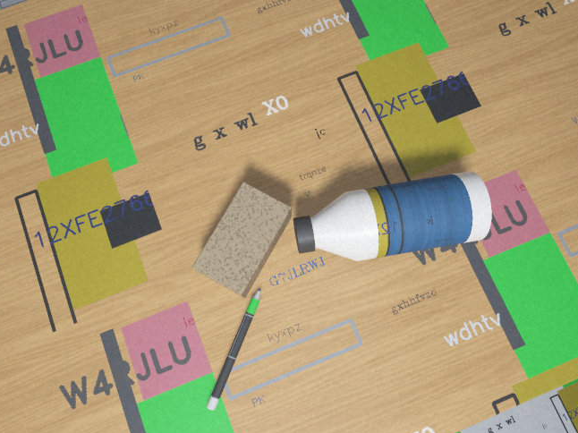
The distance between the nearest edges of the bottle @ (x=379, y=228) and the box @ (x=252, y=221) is 0.005 metres.
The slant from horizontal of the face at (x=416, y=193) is 24°.
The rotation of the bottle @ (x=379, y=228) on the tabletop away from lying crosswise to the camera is 10°.
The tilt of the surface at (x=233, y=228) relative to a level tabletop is 0°.
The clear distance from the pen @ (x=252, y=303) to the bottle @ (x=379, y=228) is 0.046 metres.
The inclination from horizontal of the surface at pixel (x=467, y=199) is 1°.
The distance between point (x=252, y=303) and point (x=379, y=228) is 0.123 metres.
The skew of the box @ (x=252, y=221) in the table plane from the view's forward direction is 27°.
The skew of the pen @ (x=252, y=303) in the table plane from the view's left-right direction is 68°.
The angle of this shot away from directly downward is 15°.
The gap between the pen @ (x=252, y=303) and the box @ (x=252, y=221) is 0.005 metres.
